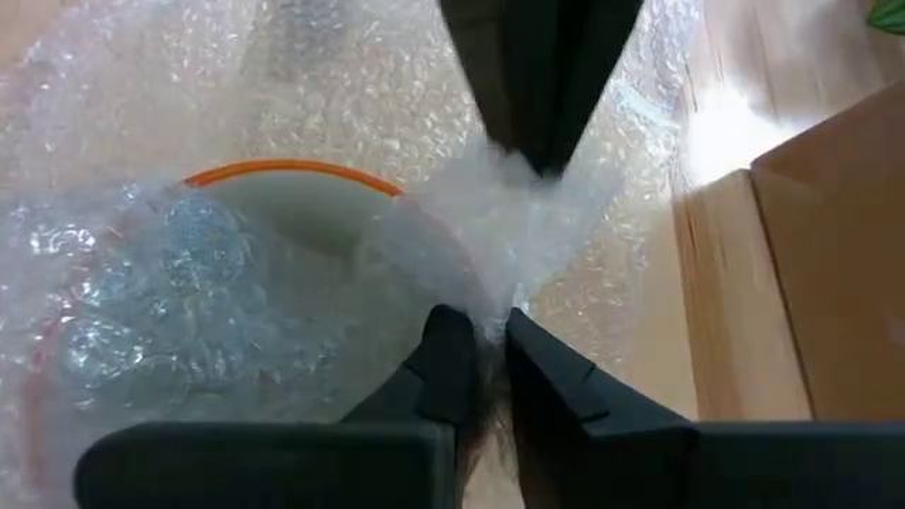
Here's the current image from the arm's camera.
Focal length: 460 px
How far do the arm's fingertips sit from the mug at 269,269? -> Approximately 8.2 cm
